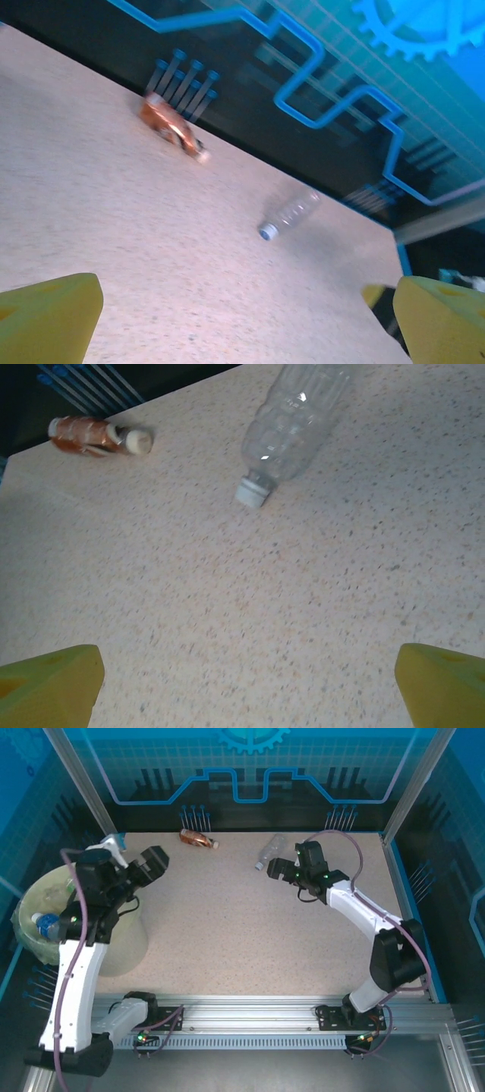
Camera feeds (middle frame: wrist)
Input: How much farther from the viewer is point x=12, y=481 than the crushed orange-labelled bottle at x=94, y=436?
Output: 173mm behind.
Input: Camera-to-point x=33, y=610 range?
Output: About 439mm from the camera.
Input: Taking point x=275, y=396 as the reference, how far behind it is point x=196, y=597 in depth?
Output: Something like 55mm.
Input: is point x=222, y=554 closer than 500mm to the camera
Output: Yep
Input: Find the distance between point x=145, y=545 and the camera.
Output: About 373mm.
